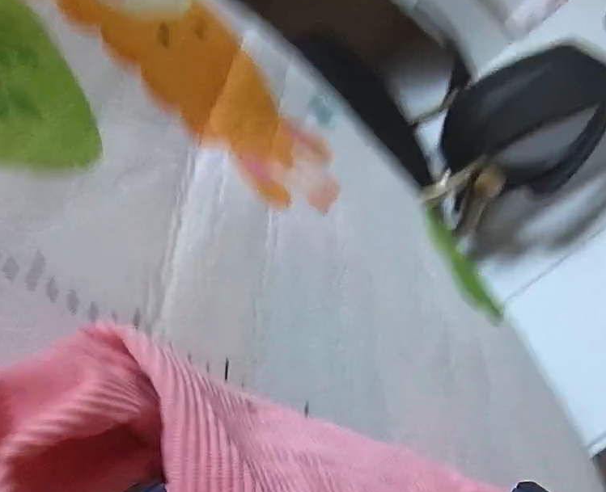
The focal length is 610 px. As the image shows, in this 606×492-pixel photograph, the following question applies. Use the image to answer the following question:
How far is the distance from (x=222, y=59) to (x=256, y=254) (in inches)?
8.53

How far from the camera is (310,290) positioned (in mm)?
377

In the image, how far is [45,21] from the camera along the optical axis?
1.078 ft

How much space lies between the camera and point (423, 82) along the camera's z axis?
176.3 centimetres

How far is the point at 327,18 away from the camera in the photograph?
191.6 centimetres

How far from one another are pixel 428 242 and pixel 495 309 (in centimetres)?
10.9

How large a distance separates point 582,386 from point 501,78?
0.78 meters

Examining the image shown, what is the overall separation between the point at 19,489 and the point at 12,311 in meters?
0.10

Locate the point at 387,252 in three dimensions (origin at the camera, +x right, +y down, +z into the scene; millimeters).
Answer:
(70, 5, 505)

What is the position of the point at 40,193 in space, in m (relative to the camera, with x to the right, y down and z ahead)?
(-0.121, -0.028, 0.263)

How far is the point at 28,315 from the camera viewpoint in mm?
216

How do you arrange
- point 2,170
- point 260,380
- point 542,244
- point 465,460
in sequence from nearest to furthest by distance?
1. point 2,170
2. point 260,380
3. point 465,460
4. point 542,244

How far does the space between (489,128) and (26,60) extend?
110.0 cm

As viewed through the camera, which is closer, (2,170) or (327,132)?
(2,170)

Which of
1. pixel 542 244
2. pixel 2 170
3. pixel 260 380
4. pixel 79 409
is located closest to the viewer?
pixel 79 409

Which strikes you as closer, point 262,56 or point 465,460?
point 465,460

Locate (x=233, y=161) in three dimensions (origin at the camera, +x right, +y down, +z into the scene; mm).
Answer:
(-48, -59, 419)

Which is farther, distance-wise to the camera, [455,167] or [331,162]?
[455,167]

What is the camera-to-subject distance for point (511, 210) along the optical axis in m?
1.29

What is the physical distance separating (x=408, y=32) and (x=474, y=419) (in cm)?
176.2

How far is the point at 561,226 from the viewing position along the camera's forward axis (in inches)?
45.32

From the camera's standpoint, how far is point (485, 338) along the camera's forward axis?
53.9 centimetres

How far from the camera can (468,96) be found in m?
1.41
